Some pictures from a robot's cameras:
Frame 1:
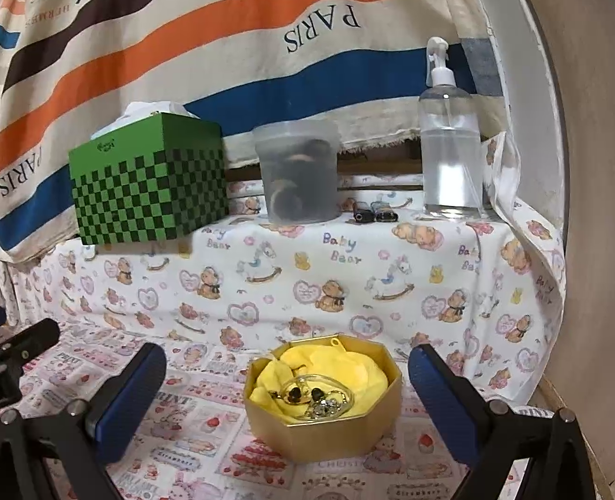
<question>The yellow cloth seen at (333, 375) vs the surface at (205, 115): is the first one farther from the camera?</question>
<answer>no</answer>
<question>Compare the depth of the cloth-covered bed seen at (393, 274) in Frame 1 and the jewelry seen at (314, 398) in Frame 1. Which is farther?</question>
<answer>the cloth-covered bed</answer>
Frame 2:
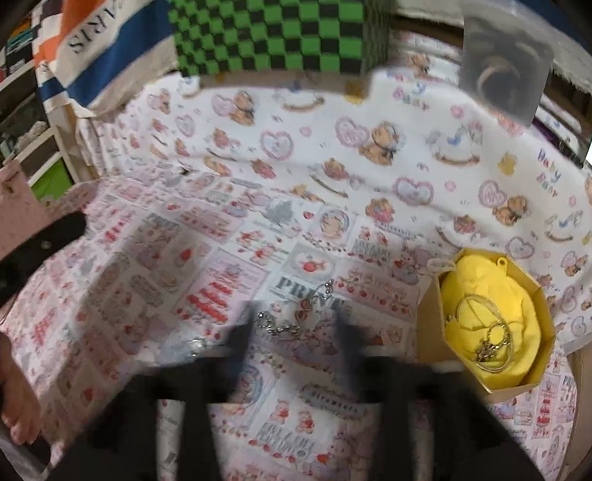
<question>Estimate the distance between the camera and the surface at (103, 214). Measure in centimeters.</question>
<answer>26.2 cm</answer>
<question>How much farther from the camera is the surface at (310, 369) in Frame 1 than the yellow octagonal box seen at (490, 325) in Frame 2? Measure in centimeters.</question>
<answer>12.0 cm</answer>
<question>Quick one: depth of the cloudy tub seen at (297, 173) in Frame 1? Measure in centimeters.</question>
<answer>27.8 cm</answer>
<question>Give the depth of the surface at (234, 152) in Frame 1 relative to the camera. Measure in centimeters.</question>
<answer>36.3 cm</answer>
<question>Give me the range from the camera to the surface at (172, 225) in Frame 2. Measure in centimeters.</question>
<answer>22.7 cm</answer>
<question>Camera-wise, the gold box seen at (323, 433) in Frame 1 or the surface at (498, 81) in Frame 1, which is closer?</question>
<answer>the gold box seen at (323, 433) in Frame 1</answer>
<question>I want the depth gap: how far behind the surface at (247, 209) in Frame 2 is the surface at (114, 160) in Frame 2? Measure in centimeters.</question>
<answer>14.7 cm</answer>
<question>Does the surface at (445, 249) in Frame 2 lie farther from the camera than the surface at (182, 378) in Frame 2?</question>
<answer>yes</answer>
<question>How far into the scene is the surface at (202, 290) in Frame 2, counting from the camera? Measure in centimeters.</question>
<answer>18.0 cm</answer>
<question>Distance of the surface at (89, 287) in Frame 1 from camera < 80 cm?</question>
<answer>yes</answer>
